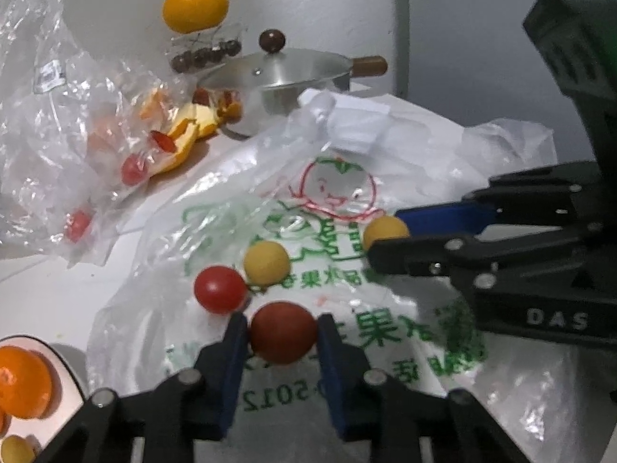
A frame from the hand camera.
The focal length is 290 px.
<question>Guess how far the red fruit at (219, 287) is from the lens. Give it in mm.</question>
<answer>140 mm</answer>
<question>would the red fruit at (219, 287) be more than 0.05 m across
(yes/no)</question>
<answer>No</answer>
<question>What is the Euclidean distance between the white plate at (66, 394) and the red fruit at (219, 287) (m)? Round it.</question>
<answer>0.11 m</answer>
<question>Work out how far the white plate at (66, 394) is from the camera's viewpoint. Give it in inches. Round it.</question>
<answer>5 in</answer>
